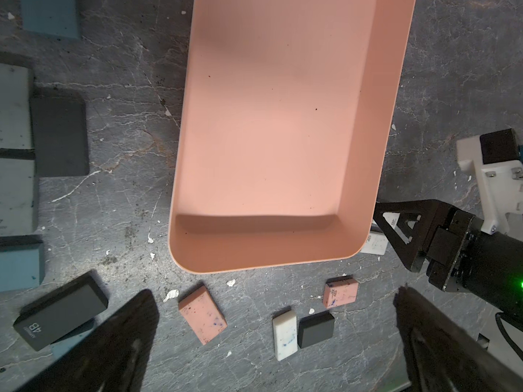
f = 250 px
Is the right half of the image free of the white eraser at pixel (375, 243)? -> No.
Is less or more of the white eraser at pixel (375, 243) found on the photo's left half than on its right half? -> Less.
